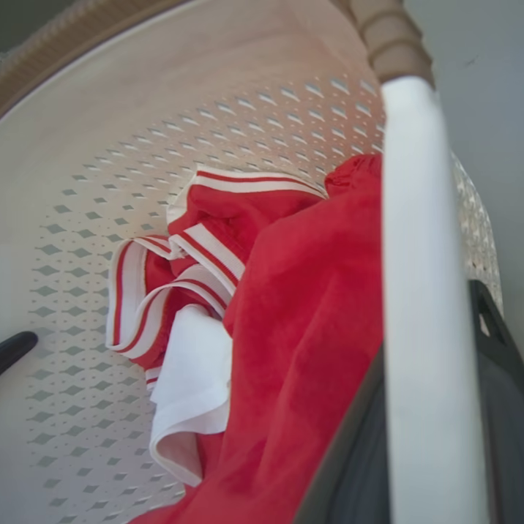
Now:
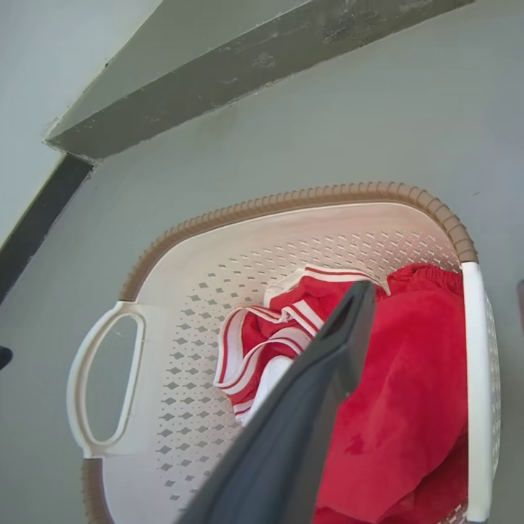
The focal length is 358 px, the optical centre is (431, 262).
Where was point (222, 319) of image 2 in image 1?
[109, 256]
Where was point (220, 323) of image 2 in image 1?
[108, 263]
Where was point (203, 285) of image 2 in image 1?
[61, 209]
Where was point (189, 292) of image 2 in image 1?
[41, 220]
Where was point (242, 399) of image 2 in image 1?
[154, 362]
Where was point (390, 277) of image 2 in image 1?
[327, 180]
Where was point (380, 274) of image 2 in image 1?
[321, 179]
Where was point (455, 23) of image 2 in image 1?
out of view
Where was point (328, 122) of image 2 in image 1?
out of view
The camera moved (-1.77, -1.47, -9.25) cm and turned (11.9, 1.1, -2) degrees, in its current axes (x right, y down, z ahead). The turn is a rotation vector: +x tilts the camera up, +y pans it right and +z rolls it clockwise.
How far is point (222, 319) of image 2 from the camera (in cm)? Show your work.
Match in image 1: (109, 256)
Lens distortion: too large to triangulate
Depth ~ 27.9 cm
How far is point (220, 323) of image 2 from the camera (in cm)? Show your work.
Match in image 1: (108, 263)
Lens distortion: too large to triangulate
Depth ~ 27.8 cm
